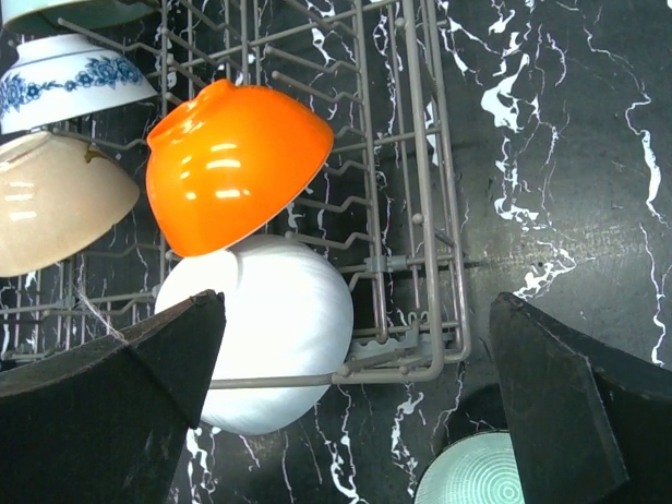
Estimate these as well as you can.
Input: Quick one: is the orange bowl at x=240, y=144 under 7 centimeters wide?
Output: no
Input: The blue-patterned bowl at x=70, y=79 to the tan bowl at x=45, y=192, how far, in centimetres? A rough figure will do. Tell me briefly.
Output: Close to 9 centimeters.
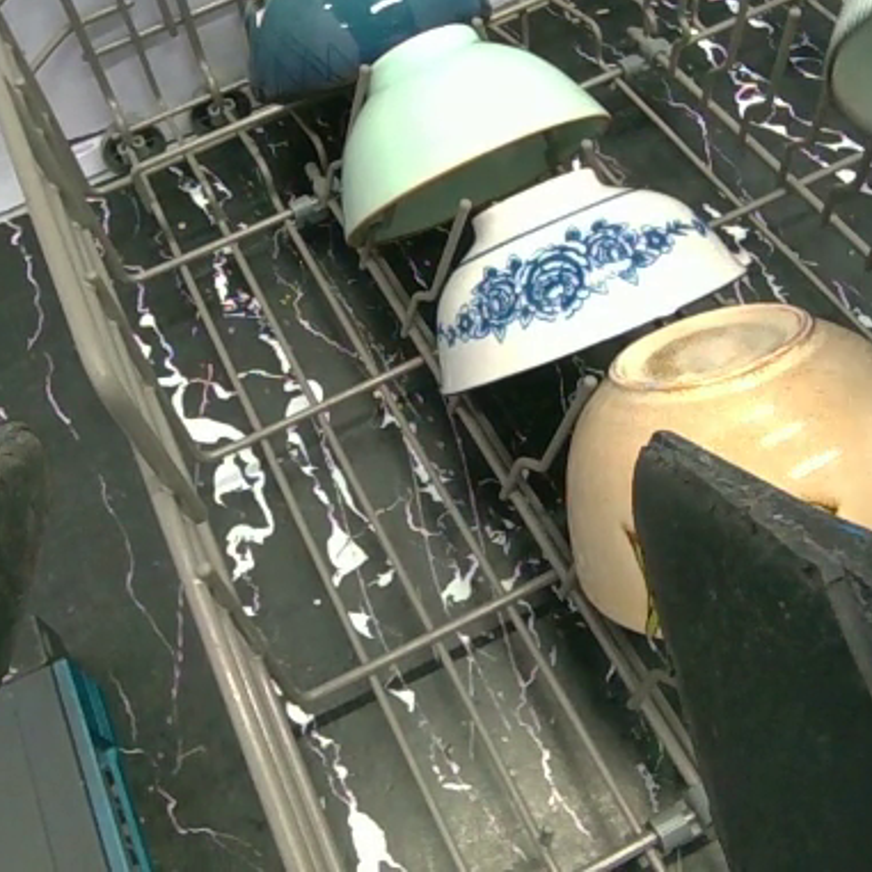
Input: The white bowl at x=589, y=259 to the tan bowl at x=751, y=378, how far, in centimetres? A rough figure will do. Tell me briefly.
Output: Close to 7 centimeters.
